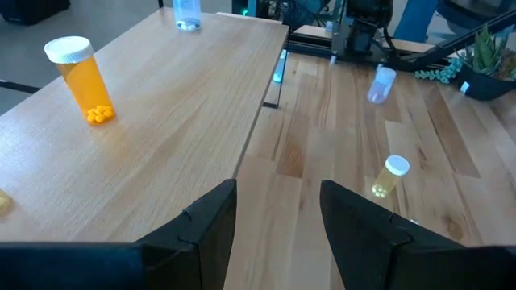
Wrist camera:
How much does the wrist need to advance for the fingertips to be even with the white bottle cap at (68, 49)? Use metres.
0.081 metres
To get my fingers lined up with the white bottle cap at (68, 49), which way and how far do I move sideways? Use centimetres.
Left by 13.3 centimetres
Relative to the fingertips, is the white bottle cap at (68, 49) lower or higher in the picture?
Higher
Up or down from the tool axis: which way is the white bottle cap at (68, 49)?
Up
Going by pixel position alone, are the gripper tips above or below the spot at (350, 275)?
Above
